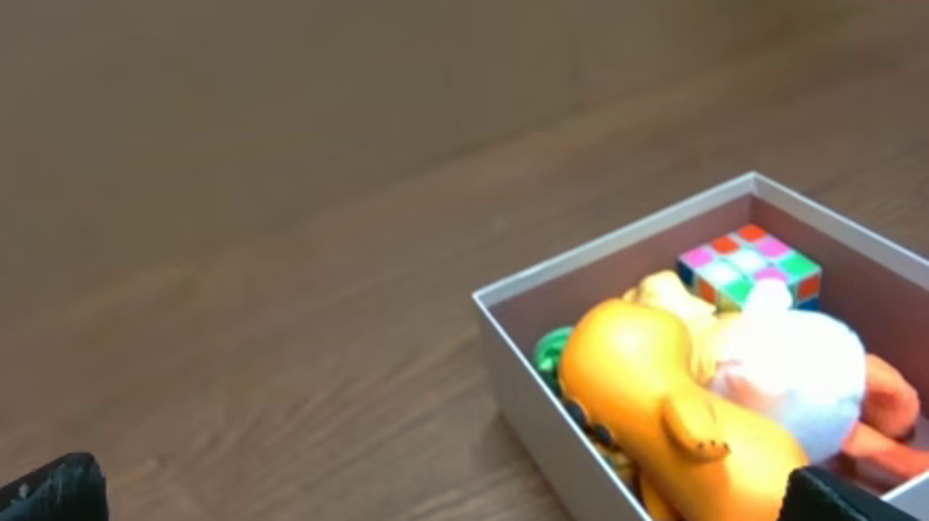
- How distant is the orange toy at pixel (715, 456) from the gripper fingertips?
- 21.4 cm.
